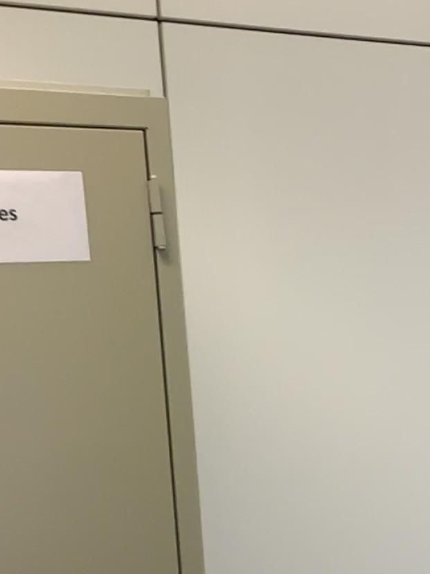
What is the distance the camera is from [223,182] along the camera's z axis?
2.02 metres

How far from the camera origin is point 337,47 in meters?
2.16

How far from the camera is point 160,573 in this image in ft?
4.53

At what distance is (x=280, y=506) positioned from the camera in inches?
80.3

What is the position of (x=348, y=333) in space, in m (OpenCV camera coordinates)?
(0.26, 0.09, 2.13)

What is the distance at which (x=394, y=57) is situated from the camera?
2.22 metres

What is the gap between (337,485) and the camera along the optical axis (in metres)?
2.10

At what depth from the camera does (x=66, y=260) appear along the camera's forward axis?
1.35 m

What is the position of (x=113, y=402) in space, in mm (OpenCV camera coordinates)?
(-124, 141, 1366)

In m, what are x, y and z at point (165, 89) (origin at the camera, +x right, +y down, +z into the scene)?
(-0.08, -0.34, 1.98)

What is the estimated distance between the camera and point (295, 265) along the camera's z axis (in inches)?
82.0

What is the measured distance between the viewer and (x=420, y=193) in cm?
223
